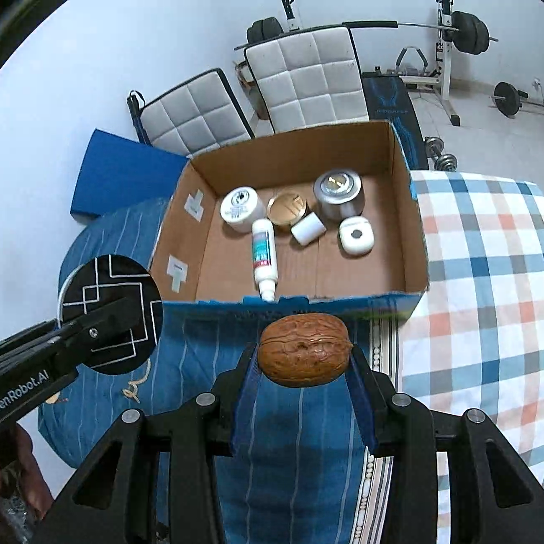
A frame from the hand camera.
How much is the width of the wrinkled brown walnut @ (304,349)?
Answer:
about 3.9 cm
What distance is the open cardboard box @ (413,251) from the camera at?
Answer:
about 26.0 cm
